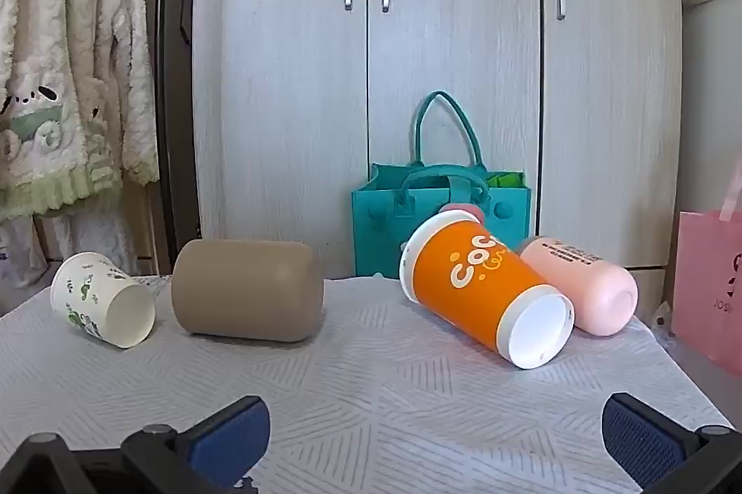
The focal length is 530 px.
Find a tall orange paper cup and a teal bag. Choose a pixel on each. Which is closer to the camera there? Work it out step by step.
Tall orange paper cup: pixel (456, 269), depth ≈ 38.3 cm
Teal bag: pixel (398, 199), depth ≈ 82.4 cm
Depths: 38.3 < 82.4
Answer: tall orange paper cup
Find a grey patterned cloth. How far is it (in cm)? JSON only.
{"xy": [410, 437], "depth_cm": 27.5}
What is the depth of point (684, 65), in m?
1.042
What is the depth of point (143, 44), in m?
0.813
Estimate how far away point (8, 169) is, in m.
0.579
